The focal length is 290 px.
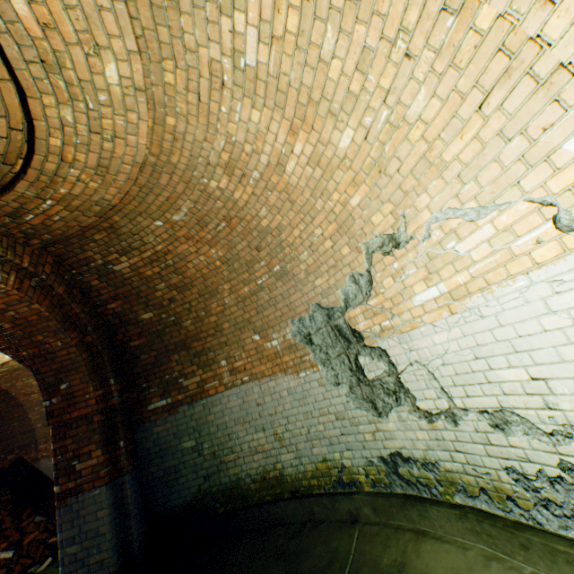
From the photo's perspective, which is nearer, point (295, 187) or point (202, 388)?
point (295, 187)

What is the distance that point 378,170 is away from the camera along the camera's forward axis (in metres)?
2.42

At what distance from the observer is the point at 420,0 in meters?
1.52

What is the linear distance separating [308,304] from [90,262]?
327 centimetres

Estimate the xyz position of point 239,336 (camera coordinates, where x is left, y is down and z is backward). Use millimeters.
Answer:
(761, 805, -4641)

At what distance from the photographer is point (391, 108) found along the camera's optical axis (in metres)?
2.02

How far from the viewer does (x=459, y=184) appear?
1.93 metres

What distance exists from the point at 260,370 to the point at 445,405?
2640 mm

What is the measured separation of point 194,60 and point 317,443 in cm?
440

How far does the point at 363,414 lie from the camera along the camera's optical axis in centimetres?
344

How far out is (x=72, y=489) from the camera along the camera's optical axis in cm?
395

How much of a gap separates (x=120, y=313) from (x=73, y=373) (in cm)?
107

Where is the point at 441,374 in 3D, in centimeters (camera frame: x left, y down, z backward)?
(-137, 77, -254)

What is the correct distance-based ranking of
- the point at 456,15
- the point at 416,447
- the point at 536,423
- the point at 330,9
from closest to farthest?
the point at 456,15, the point at 330,9, the point at 536,423, the point at 416,447

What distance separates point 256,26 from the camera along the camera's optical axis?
6.63ft

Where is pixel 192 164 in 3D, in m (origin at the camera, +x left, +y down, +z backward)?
(1.06, -1.37, -3.22)

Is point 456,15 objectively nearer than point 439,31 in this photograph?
Yes

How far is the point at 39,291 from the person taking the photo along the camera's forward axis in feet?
12.5

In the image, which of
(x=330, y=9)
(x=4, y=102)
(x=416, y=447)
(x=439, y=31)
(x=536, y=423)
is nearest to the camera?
(x=439, y=31)

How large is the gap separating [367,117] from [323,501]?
14.2 ft

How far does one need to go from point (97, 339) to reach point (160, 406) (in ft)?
4.90

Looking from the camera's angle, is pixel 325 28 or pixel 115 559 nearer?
pixel 325 28

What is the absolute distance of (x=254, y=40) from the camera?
2.10m
